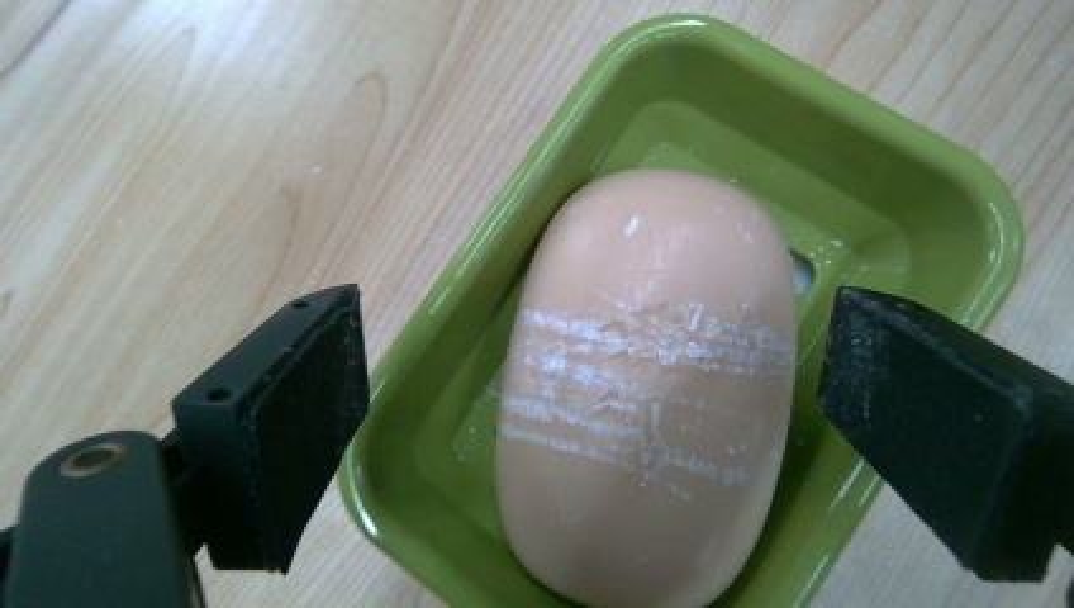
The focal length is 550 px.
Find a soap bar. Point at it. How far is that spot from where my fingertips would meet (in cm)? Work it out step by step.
Where the fingertips would meet: at (586, 314), depth ~ 11.2 cm
Soap bar: at (647, 381), depth ~ 10.3 cm
Forward = object depth - fingertip depth = 10.3 - 11.2 = -0.9 cm
Right of the fingertips ~ 1.1 cm
Down from the fingertips ~ 1.2 cm
Distance = sqrt(forward**2 + right**2 + down**2) = sqrt((-0.9)**2 + 1.1**2 + 1.2**2) = 1.9 cm
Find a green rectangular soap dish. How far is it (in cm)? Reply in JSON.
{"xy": [938, 188], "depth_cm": 11.3}
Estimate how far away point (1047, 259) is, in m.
0.134
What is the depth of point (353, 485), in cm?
11.2
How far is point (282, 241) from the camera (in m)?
0.159
